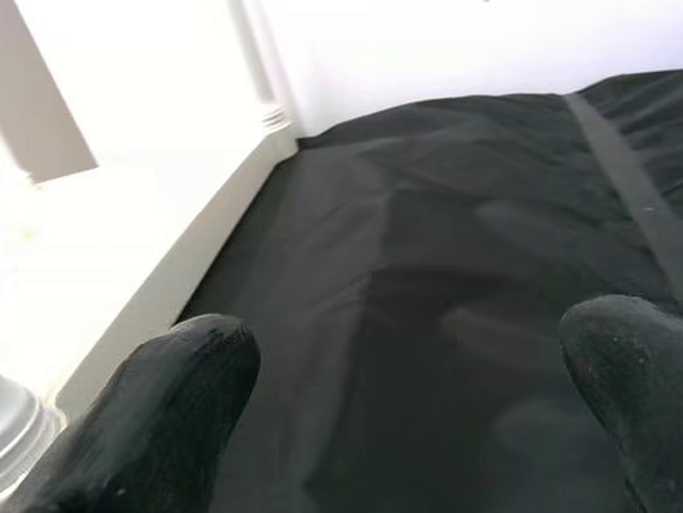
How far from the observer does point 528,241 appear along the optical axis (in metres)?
0.293

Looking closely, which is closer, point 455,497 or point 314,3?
point 455,497

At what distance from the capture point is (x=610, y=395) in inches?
3.28

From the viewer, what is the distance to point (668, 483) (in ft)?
0.224

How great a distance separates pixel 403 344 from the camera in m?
0.239

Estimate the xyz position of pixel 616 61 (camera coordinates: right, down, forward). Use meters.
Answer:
(0.271, -0.192, 0.530)

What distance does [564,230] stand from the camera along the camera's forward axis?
0.977 feet

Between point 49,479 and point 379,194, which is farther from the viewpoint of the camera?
point 379,194

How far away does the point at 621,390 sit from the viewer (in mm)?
80

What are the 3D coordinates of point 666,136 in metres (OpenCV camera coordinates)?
(0.229, -0.085, 0.376)

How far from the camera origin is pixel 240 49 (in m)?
0.578

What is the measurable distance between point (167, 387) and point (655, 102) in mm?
478

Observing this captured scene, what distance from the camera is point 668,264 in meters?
0.253

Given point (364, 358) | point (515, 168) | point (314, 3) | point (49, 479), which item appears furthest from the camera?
point (314, 3)

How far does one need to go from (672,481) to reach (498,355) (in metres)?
0.153

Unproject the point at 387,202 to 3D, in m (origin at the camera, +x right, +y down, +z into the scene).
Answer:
(0.031, -0.036, 0.366)

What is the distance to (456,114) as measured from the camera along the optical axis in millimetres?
482

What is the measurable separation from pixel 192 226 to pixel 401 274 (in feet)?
0.533

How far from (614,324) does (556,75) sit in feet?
1.763

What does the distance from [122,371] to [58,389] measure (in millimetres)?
180

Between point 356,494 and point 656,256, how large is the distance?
0.191 metres

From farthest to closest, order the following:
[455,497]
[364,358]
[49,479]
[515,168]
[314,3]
[314,3] > [515,168] > [364,358] > [455,497] > [49,479]

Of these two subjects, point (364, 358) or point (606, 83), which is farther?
point (606, 83)
